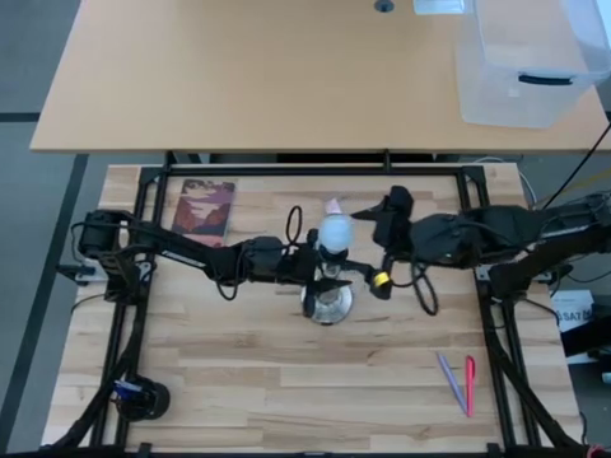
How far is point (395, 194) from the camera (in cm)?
66.3
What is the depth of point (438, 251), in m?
0.523
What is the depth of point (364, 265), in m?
0.648
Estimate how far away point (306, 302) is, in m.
0.798
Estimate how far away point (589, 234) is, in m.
0.684
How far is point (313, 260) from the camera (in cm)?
78.1
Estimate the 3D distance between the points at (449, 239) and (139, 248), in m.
0.500
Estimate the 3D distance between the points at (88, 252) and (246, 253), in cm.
26.4
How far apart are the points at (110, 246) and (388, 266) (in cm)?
46.7
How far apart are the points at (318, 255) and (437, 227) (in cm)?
35.6
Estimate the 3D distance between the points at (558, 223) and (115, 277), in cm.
82.4
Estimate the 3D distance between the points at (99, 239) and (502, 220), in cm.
62.9
